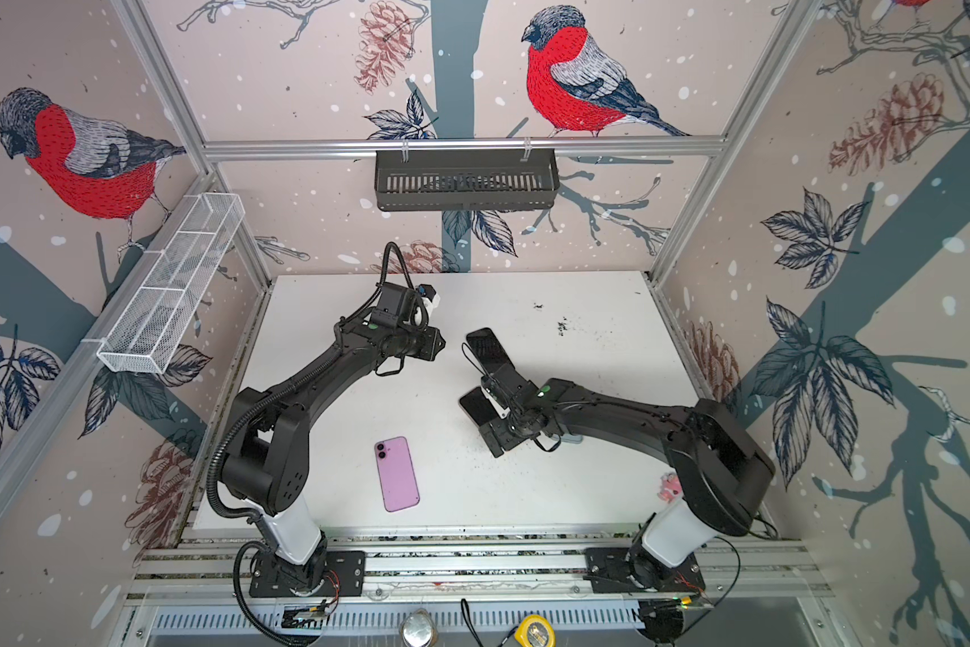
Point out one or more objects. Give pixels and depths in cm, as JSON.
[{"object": "black wire basket", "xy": [403, 181], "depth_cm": 95.8}, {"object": "purple phone", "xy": [398, 484], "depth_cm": 85.5}, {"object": "white mesh tray", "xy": [141, 339], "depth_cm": 71.1}]
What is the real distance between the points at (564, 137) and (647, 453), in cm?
73.0
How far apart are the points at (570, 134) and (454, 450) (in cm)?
76.5
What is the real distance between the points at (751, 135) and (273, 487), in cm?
112.7
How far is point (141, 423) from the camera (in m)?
0.789
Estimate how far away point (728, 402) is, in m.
0.969
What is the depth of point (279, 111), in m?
0.906
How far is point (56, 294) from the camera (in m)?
0.624
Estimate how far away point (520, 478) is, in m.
0.864
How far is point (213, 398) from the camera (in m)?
1.027
